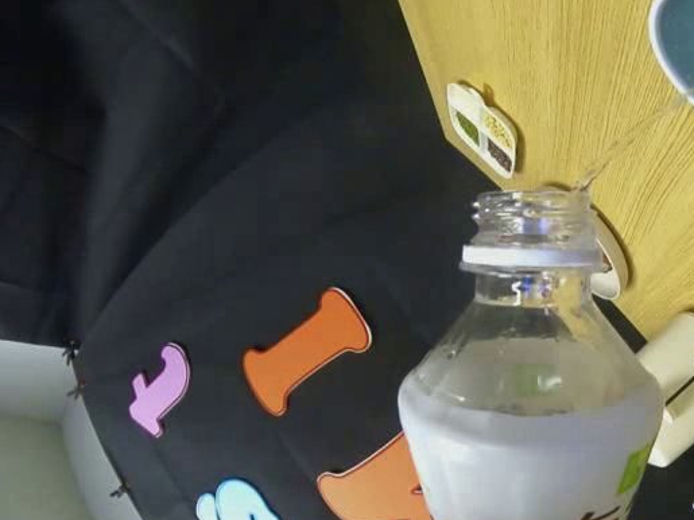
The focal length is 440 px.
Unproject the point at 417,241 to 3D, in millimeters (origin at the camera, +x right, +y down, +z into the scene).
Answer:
(137, -41, 876)

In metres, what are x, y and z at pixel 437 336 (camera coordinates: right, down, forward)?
(0.163, 0.158, 0.780)

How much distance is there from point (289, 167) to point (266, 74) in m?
0.295

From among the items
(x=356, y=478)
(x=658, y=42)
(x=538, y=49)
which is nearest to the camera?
(x=658, y=42)

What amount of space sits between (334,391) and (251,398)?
0.221m

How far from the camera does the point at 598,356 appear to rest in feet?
0.250

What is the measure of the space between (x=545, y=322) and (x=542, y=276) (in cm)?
1.1

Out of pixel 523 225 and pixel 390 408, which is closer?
pixel 523 225

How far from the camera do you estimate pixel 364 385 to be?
2.659 ft

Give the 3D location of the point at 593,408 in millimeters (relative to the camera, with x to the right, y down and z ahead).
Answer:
(44, 31, 67)

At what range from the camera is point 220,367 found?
1001 millimetres

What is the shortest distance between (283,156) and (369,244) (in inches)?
16.61

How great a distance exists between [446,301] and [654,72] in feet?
1.988

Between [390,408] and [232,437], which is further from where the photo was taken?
[232,437]

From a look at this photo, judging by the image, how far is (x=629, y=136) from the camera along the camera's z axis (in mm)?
341

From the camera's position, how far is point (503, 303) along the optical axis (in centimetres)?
8.9

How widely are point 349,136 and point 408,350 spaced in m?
0.619

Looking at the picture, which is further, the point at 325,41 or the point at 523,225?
the point at 325,41

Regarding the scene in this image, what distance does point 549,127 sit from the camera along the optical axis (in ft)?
1.537

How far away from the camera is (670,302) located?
16.83 inches

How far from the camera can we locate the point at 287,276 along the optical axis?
990 mm

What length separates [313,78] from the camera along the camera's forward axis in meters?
1.111

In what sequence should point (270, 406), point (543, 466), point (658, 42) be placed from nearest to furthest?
1. point (543, 466)
2. point (658, 42)
3. point (270, 406)
